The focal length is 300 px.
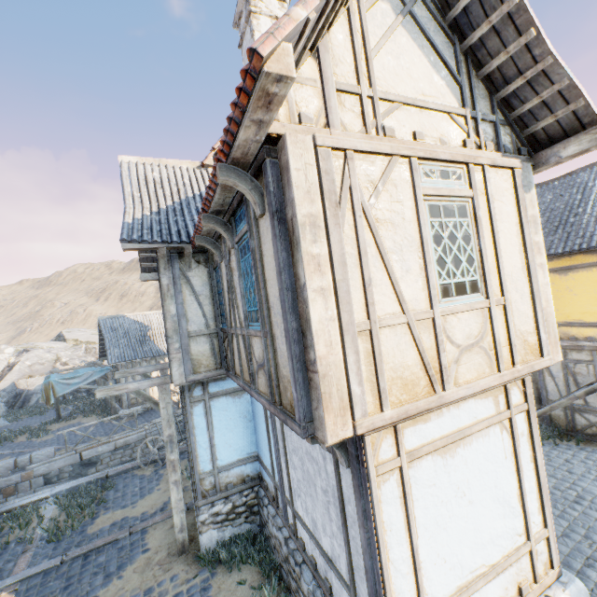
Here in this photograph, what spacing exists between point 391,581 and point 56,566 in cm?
844

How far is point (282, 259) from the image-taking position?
9.98 ft

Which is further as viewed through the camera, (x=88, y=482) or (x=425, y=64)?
(x=88, y=482)

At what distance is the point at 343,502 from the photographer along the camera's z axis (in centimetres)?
369

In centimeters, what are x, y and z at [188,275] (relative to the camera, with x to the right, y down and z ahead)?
(-248, -52, 676)

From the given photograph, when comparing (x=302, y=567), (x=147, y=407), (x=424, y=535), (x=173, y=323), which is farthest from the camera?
(x=147, y=407)

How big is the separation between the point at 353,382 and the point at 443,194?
255cm

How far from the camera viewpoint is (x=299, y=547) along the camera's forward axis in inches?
207

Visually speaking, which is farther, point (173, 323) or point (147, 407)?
point (147, 407)

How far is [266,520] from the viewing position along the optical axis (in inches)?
262

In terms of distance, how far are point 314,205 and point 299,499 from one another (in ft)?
16.1

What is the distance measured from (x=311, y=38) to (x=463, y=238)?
2.76m

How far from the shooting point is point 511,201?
4270 millimetres

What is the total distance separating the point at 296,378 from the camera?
9.86 ft

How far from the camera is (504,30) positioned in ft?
12.6

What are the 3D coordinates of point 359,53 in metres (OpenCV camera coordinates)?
(0.70, -2.81, 3.43)

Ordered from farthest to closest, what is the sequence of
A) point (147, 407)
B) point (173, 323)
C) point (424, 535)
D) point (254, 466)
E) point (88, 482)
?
point (147, 407)
point (88, 482)
point (254, 466)
point (173, 323)
point (424, 535)

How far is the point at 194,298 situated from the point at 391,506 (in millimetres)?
5373

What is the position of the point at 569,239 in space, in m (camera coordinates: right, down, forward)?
(8.16, -1.78, 8.98)

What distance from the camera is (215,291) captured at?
691 cm

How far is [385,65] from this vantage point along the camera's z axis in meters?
3.63

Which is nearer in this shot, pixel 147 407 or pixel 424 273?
pixel 424 273

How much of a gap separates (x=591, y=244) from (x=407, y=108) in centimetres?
825
